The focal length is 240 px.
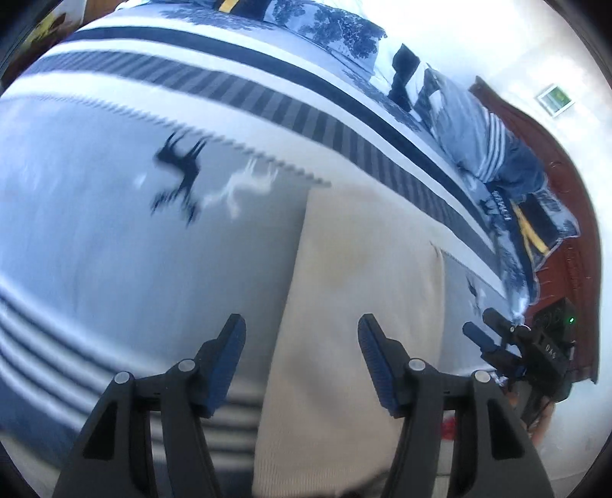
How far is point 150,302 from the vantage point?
150mm

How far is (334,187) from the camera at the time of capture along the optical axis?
28.4cm

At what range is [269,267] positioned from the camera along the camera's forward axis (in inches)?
8.33

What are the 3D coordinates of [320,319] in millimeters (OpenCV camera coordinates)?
(16, 56, 207)

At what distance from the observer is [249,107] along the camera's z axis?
27.2cm

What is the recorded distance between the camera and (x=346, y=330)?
0.21 metres

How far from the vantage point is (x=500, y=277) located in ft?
2.03

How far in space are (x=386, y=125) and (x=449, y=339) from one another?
0.49 meters

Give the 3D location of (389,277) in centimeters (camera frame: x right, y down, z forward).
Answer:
(10.3, 2.5, 26.9)

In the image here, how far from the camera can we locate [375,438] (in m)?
0.18

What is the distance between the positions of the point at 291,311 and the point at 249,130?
219mm

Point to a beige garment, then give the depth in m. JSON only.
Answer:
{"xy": [363, 291], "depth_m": 0.242}

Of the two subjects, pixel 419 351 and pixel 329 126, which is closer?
pixel 419 351

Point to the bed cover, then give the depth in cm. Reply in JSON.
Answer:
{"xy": [114, 238], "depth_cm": 14.8}

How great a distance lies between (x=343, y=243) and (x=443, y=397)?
205 mm

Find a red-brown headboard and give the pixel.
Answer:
(585, 221)

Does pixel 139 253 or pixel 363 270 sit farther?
pixel 363 270

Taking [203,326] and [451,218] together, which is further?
[451,218]

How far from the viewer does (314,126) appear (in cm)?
32.6

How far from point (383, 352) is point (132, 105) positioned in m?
0.35
